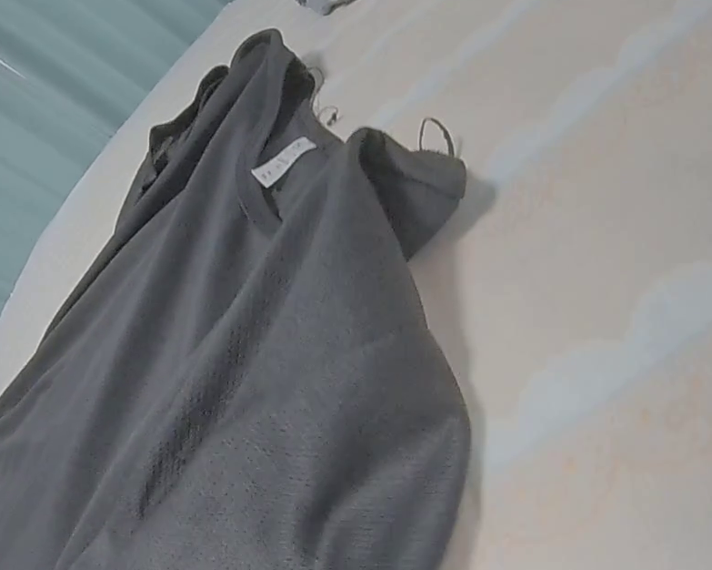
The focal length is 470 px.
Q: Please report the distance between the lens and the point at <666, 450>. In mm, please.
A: 77 mm
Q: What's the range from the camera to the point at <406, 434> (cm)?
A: 12.0 cm
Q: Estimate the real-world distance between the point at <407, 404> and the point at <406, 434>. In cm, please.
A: 0.8 cm
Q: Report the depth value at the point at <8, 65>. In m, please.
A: 1.318 m
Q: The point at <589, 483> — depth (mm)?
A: 82 mm
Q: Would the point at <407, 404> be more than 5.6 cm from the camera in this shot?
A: Yes
